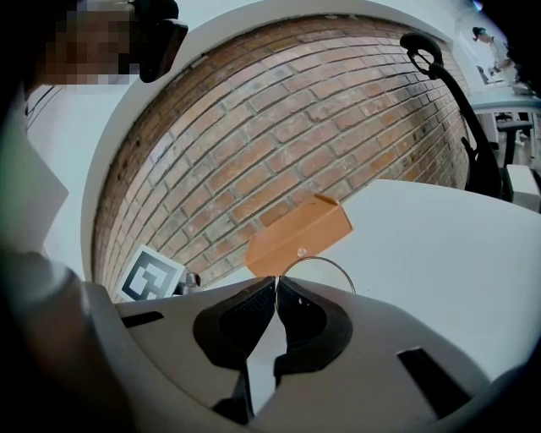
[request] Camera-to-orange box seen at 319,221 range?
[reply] 246 mm.
